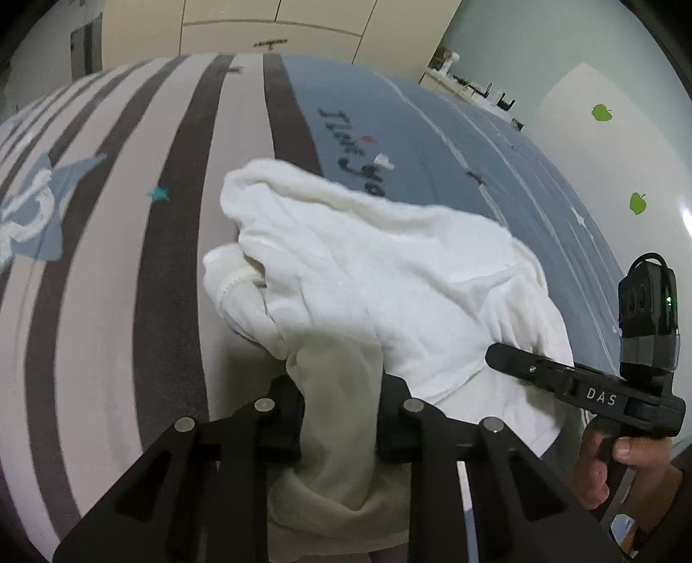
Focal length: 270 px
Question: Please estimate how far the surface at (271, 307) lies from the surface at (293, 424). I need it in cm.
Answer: 6

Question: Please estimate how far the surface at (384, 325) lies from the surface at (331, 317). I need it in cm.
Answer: 3

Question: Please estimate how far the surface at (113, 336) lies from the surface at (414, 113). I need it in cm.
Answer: 49

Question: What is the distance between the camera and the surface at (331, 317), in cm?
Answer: 11

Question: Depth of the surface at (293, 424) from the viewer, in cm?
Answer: 7

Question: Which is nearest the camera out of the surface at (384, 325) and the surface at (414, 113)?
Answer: surface at (384, 325)

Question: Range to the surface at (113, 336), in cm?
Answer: 11

